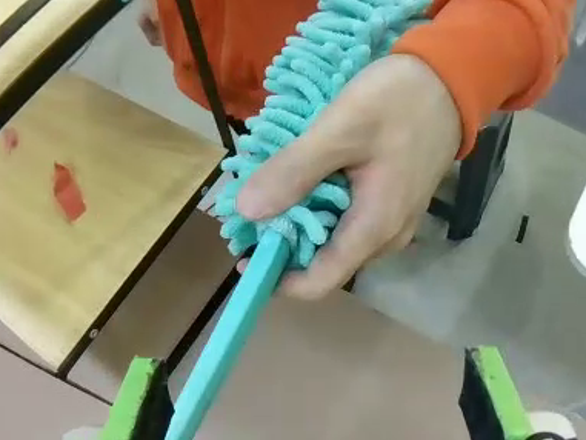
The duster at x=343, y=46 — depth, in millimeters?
256 mm
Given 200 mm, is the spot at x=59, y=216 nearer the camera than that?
Nope
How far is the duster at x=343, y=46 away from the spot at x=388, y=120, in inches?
2.0 in
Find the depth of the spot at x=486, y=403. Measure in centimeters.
11.1 cm
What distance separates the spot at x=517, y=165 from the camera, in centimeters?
156.3 cm
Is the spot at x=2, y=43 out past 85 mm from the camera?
Yep
